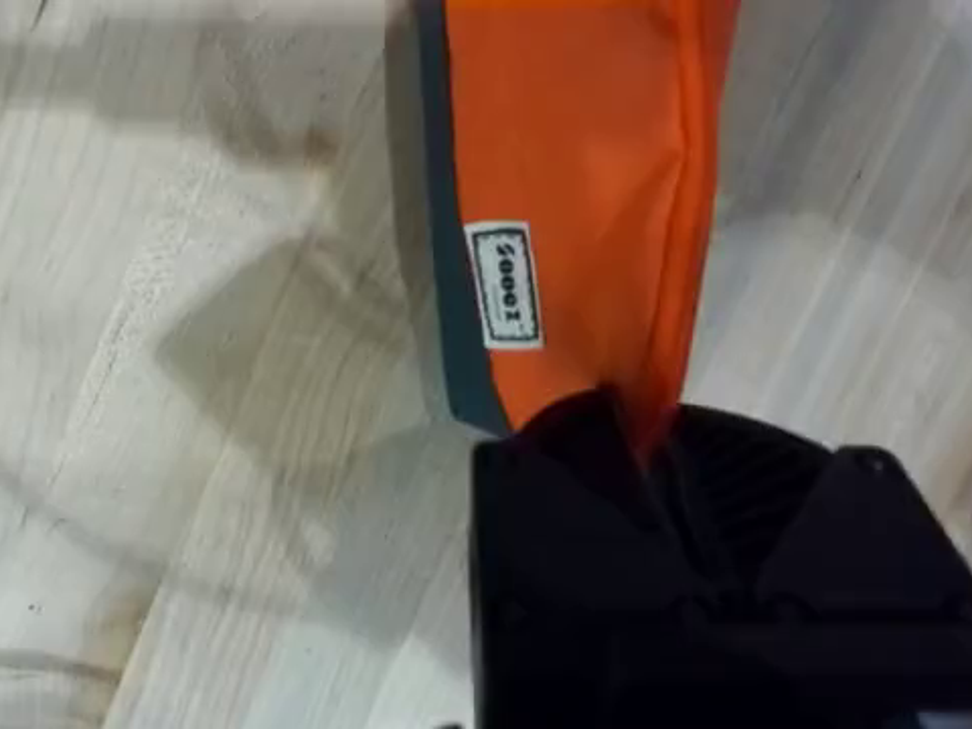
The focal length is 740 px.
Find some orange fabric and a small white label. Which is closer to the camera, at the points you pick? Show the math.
Orange fabric: pixel (584, 77), depth ≈ 17.7 cm
Small white label: pixel (499, 246), depth ≈ 20.0 cm
Depths: 17.7 < 20.0
Answer: orange fabric
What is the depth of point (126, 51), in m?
0.220
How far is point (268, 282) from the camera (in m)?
0.244
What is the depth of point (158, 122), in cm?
22.6
